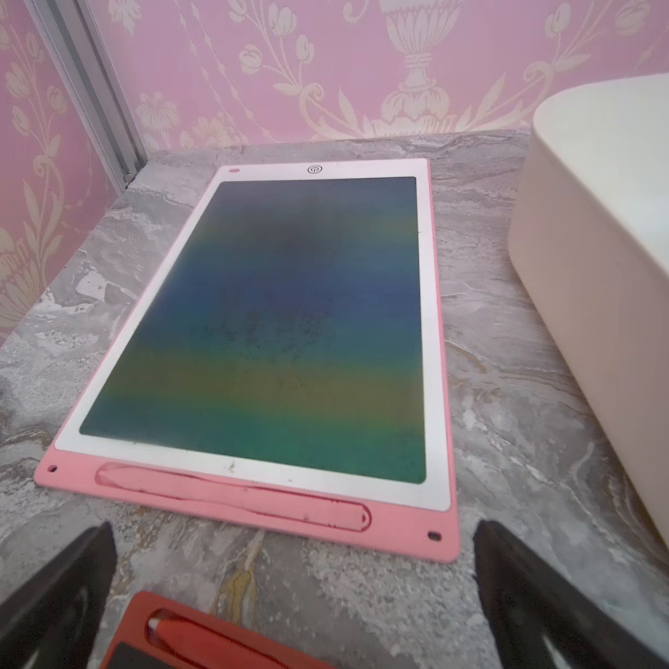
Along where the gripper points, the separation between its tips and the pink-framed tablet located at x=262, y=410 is 85 millimeters.
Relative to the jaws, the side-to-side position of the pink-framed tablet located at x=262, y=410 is 15 millimeters to the left.
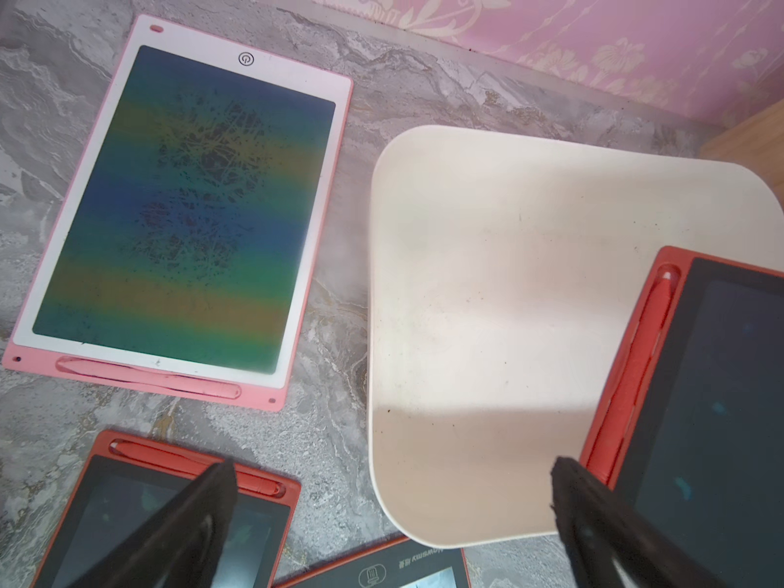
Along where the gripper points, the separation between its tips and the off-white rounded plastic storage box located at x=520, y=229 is 246 millimeters.
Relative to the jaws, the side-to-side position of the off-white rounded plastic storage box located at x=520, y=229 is 122 millimeters to the right.
